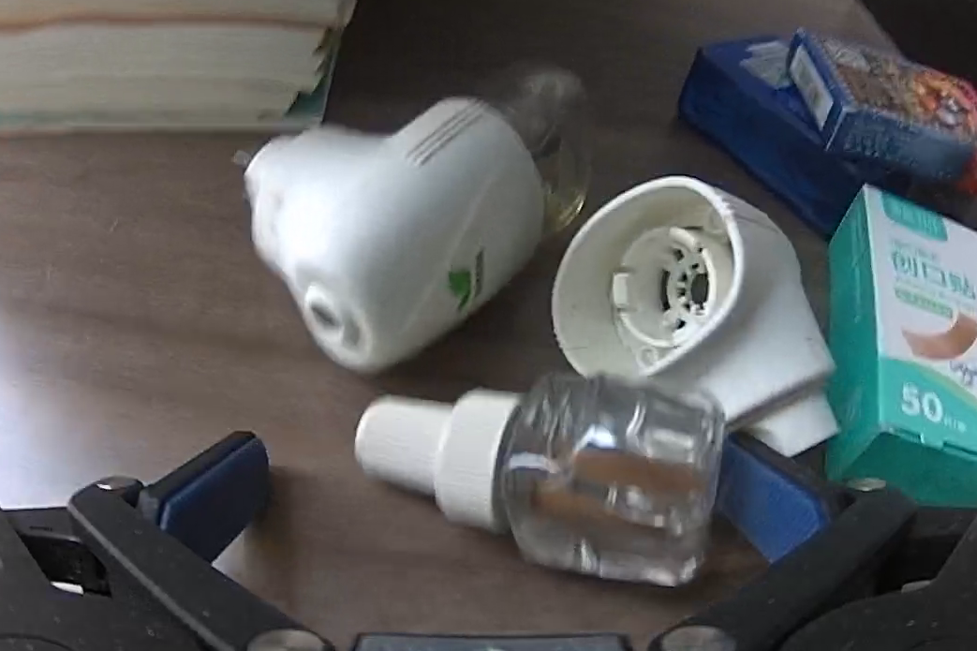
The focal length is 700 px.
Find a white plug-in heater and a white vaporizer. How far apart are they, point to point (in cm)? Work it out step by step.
White plug-in heater: pixel (686, 298), depth ≈ 15.1 cm
White vaporizer: pixel (405, 251), depth ≈ 14.5 cm
Offset across the image ≈ 6.2 cm
Depth offset = 15.1 - 14.5 = 0.6 cm
Straight-line distance = √(offset across the image² + depth offset²) = √(6.2² + 0.6²) = 6.2 cm
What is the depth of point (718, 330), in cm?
13.6
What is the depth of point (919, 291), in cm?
17.3
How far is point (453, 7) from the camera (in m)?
0.32
